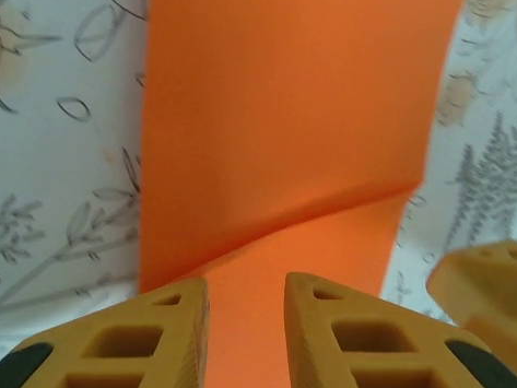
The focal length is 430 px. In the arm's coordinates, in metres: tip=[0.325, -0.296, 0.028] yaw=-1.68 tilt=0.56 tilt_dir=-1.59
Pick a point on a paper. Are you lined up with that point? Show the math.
Paper: at (297, 70)
Spot straight below the gripper: (211, 256)
Error right in the image ~ 0.024 m
Error up in the image ~ 0.044 m
Image right, in the arm's axes = (cos(yaw), sin(yaw)) = (cos(-1.68), sin(-1.68)) = (-0.109, -0.994)
Image up, in the arm's axes = (-sin(yaw), cos(yaw)) = (0.994, -0.109)
Move = error right * image right + error up * image up = 0.024 * (-0.109, -0.994) + 0.044 * (0.994, -0.109) = (0.041, -0.029) m
Target = tip + move = (0.325, -0.296) + (0.041, -0.029) = (0.366, -0.325) m
Distance to move = sqrt(0.041**2 + (-0.029)**2) = 0.050 m
Lined up (within 0.02 m)? 0.050 >= 0.02, so no
